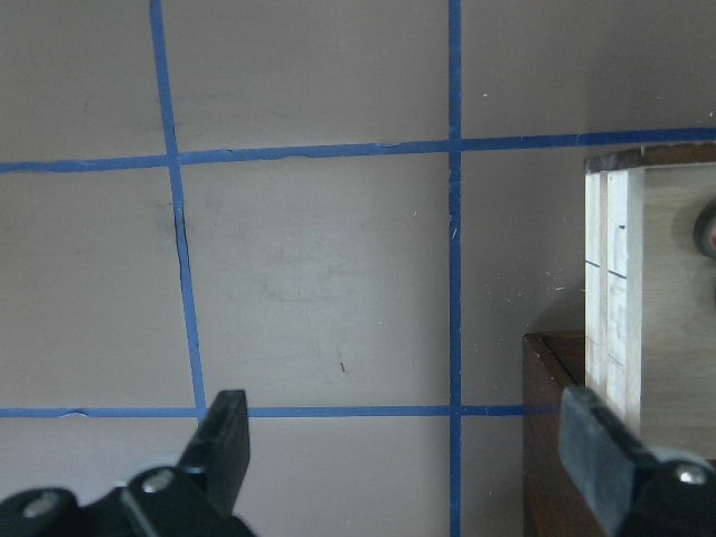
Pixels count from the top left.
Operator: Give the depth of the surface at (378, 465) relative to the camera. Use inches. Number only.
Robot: 19.2
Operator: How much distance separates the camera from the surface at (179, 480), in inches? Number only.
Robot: 3.9
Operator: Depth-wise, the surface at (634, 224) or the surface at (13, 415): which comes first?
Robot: surface at (634, 224)
